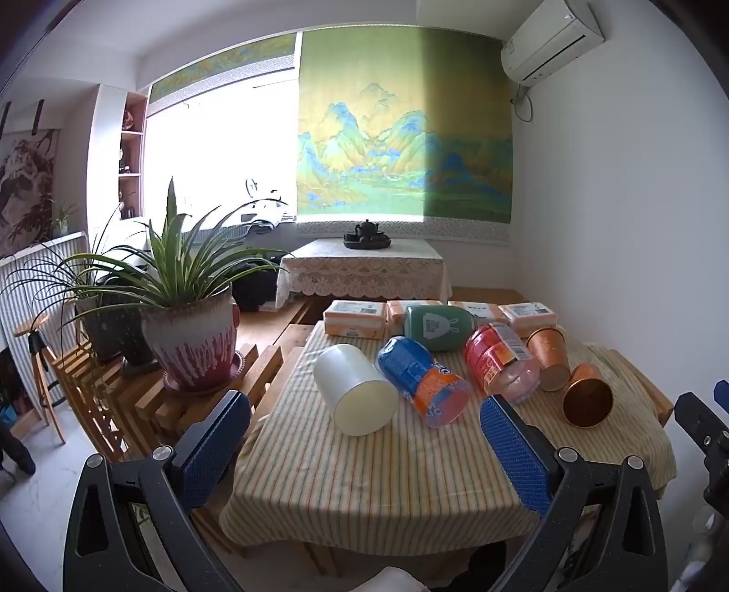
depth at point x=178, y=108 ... 1.9 meters
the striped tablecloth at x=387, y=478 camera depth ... 0.2 meters
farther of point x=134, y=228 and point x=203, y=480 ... Point x=134, y=228
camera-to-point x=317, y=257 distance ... 1.2 meters
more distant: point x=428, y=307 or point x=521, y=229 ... Point x=521, y=229
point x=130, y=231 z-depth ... 1.6 meters
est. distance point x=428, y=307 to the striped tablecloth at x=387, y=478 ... 0.3 meters
